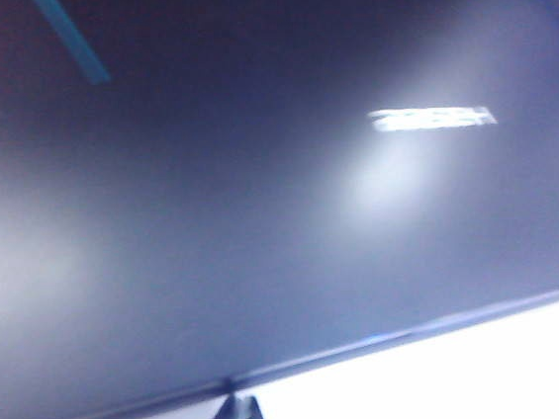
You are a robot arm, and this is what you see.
Is the spot at pixel x=160, y=194 at less than 260 mm from the camera? (yes/no)
Answer:
yes
If you measured straight from the spot at pixel x=199, y=240 to the lid located at x=258, y=201 with a ruler, what would you get?
Answer:
23 mm
How far is the spot at pixel x=46, y=121 to the spot at pixel x=162, y=185?
Answer:
39 mm
Can you tell how far the lid located at x=258, y=201 is from the camera?
Answer:
134 mm
Tell me how far into the scene the spot at pixel x=199, y=240 sits, measured from the camera.
Answer:
121 mm
how far is the spot at pixel x=41, y=175 from the spot at pixel x=141, y=149 in real life
Answer:
27 mm
